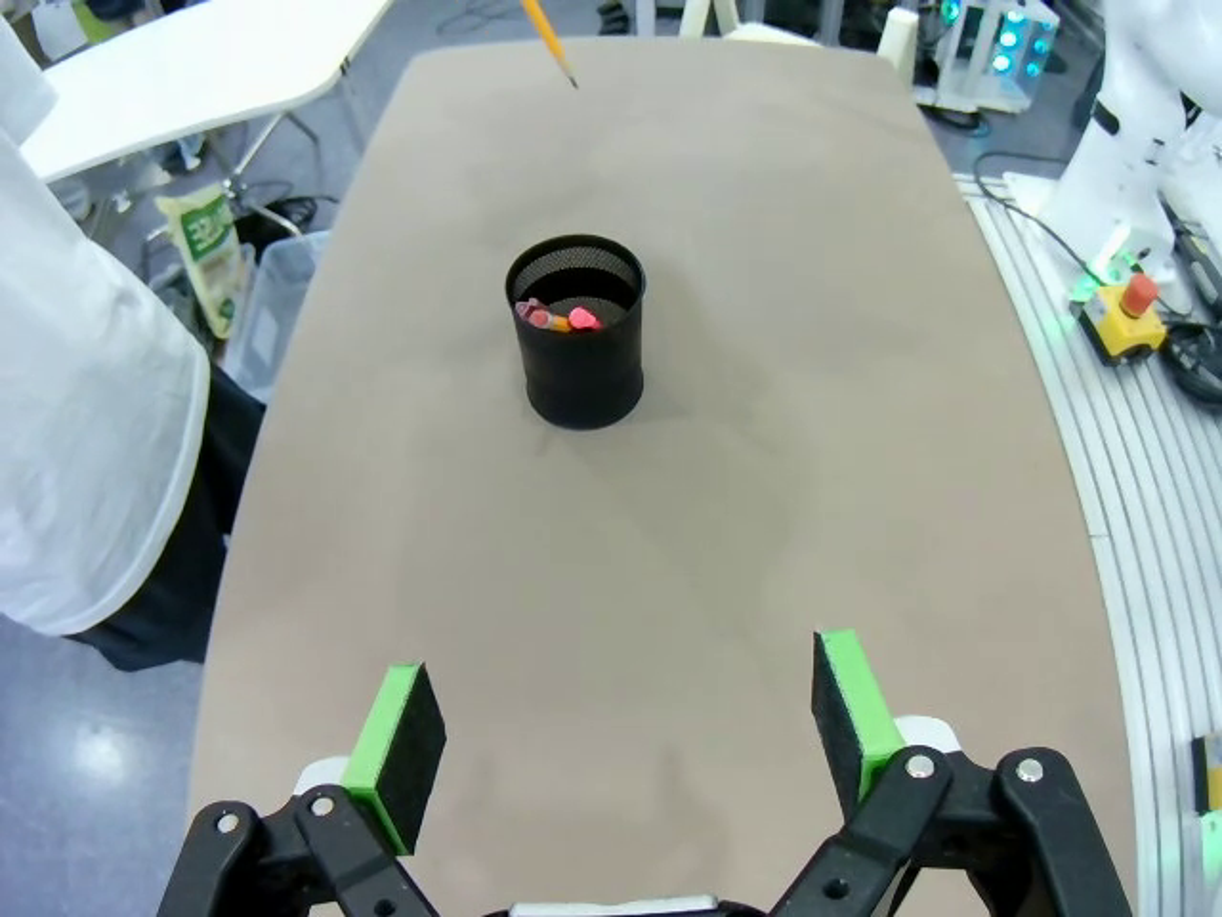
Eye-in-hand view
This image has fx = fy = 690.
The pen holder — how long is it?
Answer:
12.5 centimeters
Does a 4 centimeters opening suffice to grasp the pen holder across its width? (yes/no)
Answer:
no
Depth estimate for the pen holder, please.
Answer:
40.9 centimeters
